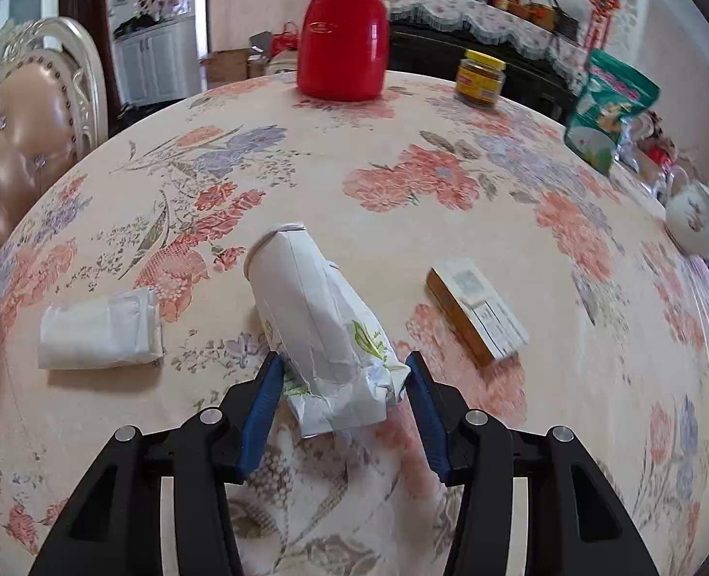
Q: the spot at 442,517 vs the spot at 446,239, which is further away
A: The spot at 446,239.
Q: I want to know how far the spot at 194,316 is from the camera. Roughly is fine.
A: 151 mm.
Q: The spot at 367,364 — depth? Roughly is fine.
A: 99 mm.
Q: depth from camera for the spot at 219,85
Roughly is fine.
A: 2730 mm.
